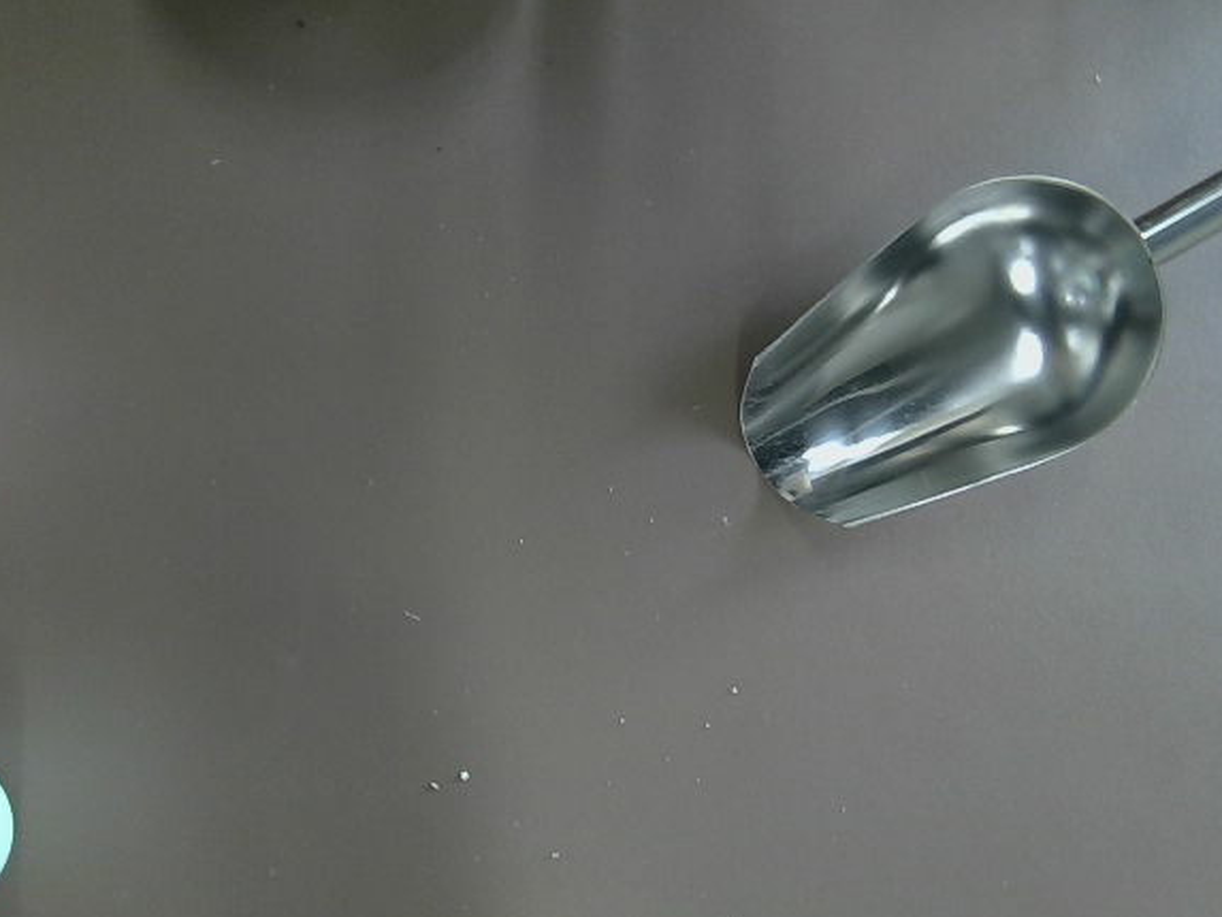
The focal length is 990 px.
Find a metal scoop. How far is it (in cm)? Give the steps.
Location: (992, 338)
Endpoints: (972, 187), (1133, 394)
Span in pixels = √((1133 - 972)² + (394 - 187)²) = 262 px
True span ≈ 9.2 cm
Distance from the camera = focal length · true span / span in pixels = 990 · 9.2 / 262 = 34.8 cm
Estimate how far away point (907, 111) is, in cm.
37.8
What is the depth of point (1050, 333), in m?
0.349
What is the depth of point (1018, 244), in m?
0.346
